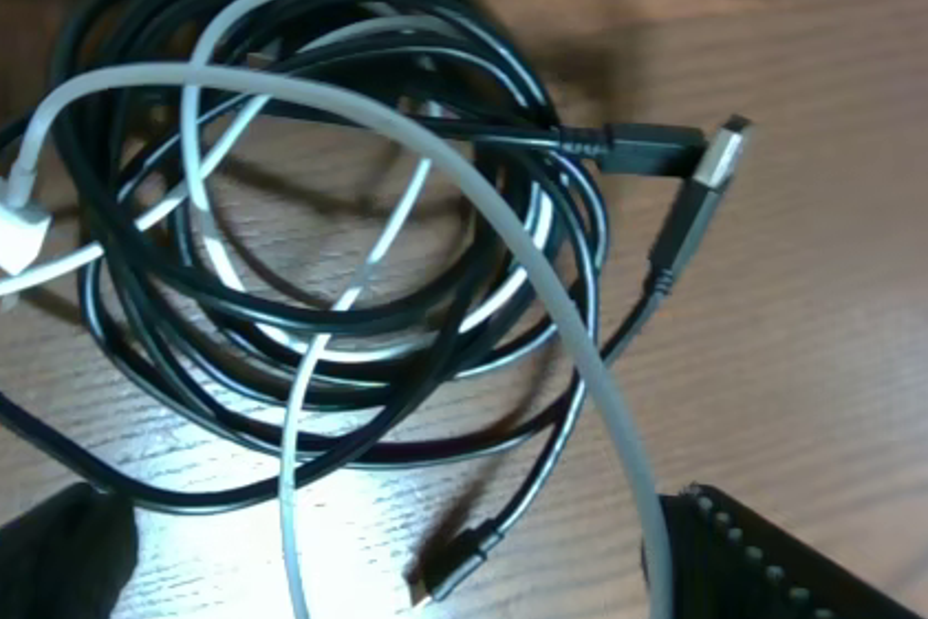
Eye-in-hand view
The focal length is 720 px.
From the lens, the black USB plug at (706, 186) is about 0.16 m away.
Counting only the direction the gripper points, the small white plug at (5, 230) is ahead of the jaw tips by 0.06 m.
Relative to the end effector, the black USB plug at (706, 186) falls on the right.
